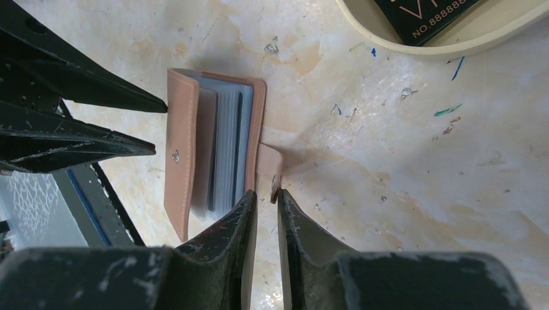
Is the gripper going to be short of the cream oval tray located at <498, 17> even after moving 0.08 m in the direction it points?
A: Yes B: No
B
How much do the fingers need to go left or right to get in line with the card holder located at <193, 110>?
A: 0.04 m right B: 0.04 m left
B
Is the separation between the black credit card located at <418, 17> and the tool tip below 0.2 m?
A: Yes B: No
A
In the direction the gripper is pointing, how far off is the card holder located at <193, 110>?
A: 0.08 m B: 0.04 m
B
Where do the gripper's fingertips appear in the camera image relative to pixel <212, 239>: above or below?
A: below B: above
B
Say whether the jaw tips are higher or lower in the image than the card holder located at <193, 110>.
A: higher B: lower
B
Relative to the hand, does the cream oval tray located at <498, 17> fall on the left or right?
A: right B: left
A
